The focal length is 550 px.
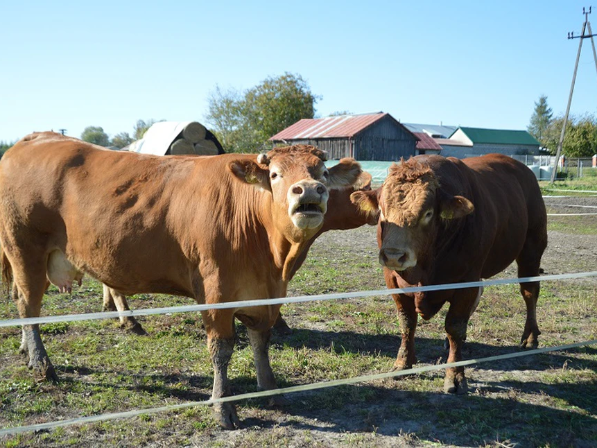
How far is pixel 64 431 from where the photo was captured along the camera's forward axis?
4.08 meters

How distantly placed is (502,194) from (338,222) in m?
1.86

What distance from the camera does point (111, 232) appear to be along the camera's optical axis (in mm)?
4759

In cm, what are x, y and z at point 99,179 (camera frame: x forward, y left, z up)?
(499, 182, 41)

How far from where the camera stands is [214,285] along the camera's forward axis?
437cm

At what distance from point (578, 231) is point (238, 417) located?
13333 mm

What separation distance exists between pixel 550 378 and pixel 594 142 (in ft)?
206

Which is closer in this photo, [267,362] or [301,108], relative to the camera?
[267,362]

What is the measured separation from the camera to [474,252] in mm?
5034

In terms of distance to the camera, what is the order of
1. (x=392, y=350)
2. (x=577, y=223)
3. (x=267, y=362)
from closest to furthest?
(x=267, y=362), (x=392, y=350), (x=577, y=223)

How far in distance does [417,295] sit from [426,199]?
1.00 m

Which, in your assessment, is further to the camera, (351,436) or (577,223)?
(577,223)

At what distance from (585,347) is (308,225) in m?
4.16

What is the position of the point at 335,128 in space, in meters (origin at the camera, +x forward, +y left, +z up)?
(41.91, -2.86, 7.29)

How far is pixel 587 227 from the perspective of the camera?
1559 centimetres

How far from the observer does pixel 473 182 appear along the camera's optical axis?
213 inches

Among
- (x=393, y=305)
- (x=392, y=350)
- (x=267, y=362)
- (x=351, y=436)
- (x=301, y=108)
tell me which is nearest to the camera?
(x=351, y=436)

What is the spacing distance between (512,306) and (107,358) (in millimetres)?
5322

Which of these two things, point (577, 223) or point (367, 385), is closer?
point (367, 385)

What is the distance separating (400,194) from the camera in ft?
14.9

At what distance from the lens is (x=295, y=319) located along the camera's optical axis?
279 inches

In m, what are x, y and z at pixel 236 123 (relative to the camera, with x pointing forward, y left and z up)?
(56.90, 6.42, 10.42)

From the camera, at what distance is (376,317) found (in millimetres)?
7059
